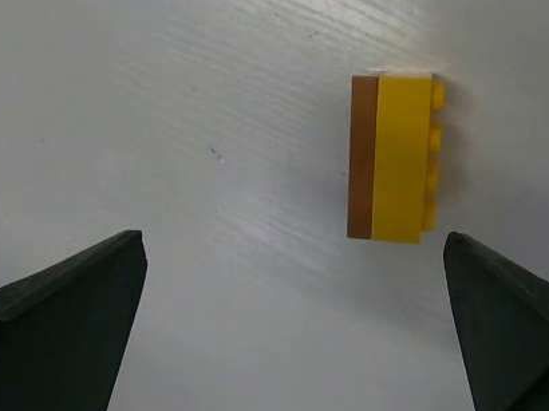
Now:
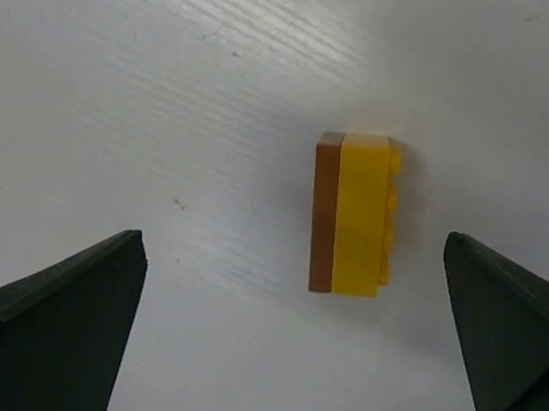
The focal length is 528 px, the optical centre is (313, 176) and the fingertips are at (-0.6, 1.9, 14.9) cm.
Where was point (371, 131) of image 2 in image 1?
[413, 68]
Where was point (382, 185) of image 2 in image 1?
[424, 124]
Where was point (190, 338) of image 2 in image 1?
[229, 293]
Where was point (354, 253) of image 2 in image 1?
[394, 197]
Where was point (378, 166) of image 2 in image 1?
[419, 103]
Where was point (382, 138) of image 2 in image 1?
[424, 74]
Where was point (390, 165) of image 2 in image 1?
[432, 100]
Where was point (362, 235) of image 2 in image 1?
[403, 178]
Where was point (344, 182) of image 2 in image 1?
[382, 123]
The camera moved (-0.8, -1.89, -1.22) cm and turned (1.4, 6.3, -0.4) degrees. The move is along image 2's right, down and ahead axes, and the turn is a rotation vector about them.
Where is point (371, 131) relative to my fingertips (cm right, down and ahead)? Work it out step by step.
Match in image 1: (413, 68)
Lens distortion: small
With the camera's turn undone = (413, 68) rotated by (-1.4, -6.3, 0.4) degrees = (354, 83)
Disparity in y = 83 - 131 = -48 px
Pixels from centre = 83 - 176 = -93 px
Depth = (focal length × move down - pixels from centre × move ahead) / disparity = (528 × (-1.89) - (-93) × (-1.22)) / (-48) = (-997.92 - 113.46) / (-48) = -1111.38 / (-48) = 23.2 cm
Right of the camera = (x - centre x) × depth / focal length = (371 - 313) × 23.2 / 528 = 2.5 cm
Down from the camera = (y - centre y) × depth / focal length = (131 - 176) × 23.2 / 528 = -2.0 cm
From the fingertips = (right, down, depth) - fingertips = (2.5, -2.0, 23.2) - (-0.6, 1.9, 14.9) = (3.1, -3.9, 8.3) cm
Between the fingers? no
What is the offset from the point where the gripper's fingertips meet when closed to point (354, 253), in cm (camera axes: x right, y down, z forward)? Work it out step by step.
Match in image 1: (394, 197)
Lens distortion: small
With the camera's turn undone = (394, 197) rotated by (-1.4, -6.3, 0.4) degrees = (335, 210)
Disparity in y = 210 - 253 = -43 px
Pixels from centre = 210 - 176 = 34 px
Depth = (focal length × move down - pixels from centre × move ahead) / disparity = (528 × (-1.89) - 34 × (-1.22)) / (-43) = (-997.92 - (-41.48)) / (-43) = -956.44 / (-43) = 22.2 cm
Right of the camera = (x - centre x) × depth / focal length = (354 - 313) × 22.2 / 528 = 1.7 cm
Down from the camera = (y - centre y) × depth / focal length = (253 - 176) × 22.2 / 528 = 3.2 cm
From the fingertips = (right, down, depth) - fingertips = (1.7, 3.2, 22.2) - (-0.6, 1.9, 14.9) = (2.3, 1.3, 7.3) cm
Between the fingers? no
